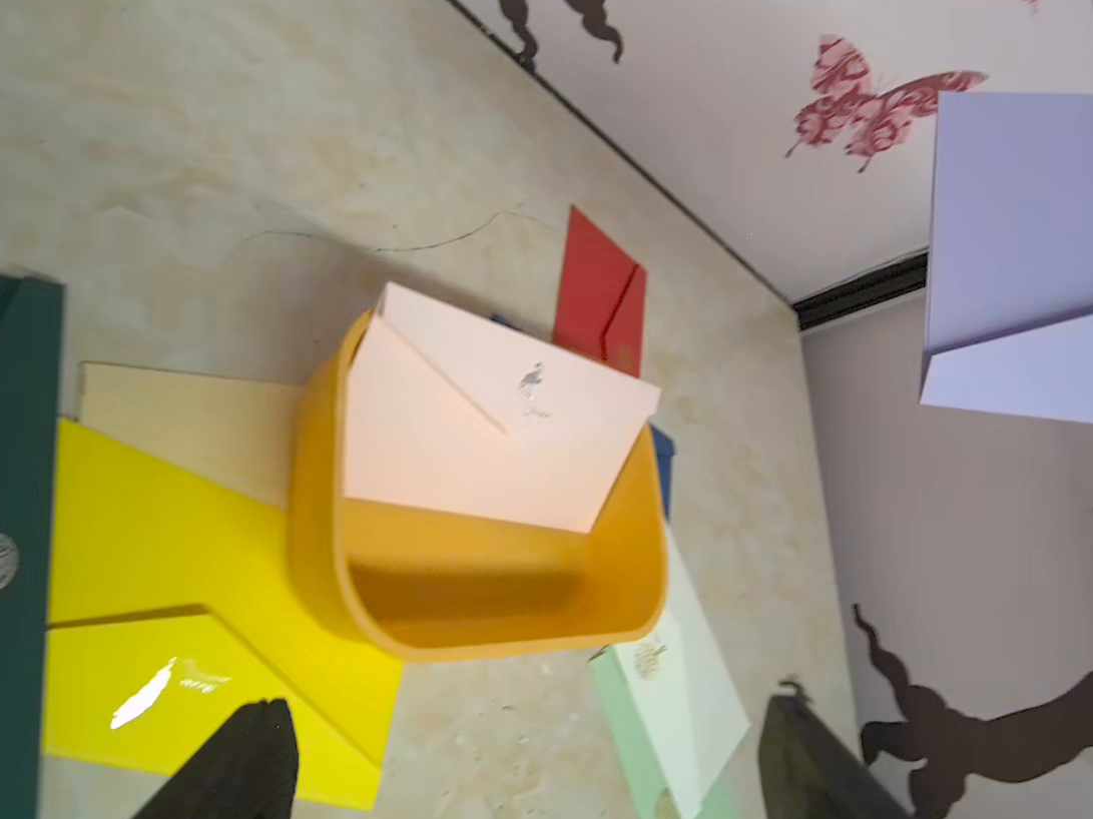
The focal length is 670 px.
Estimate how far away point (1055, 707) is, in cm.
65.8
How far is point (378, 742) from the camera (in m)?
0.34
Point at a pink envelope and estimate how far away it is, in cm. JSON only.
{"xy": [488, 424], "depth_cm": 37.3}
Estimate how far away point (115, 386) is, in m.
0.30
